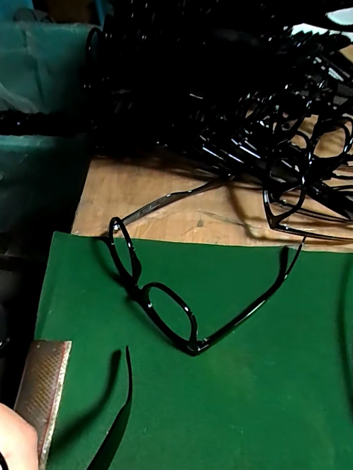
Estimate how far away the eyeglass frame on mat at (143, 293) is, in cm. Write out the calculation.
Edges: (179, 349), (304, 237)
Actual span ≈ 15.9 cm
Apparent span = sqrt((304 - 179)^2 + (349 - 237)^2) = 168 px
Focal length ≈ 310 px
Depth = focal length * actual span / apparent span = 310 * 15.9 / 168 = 29.3 cm
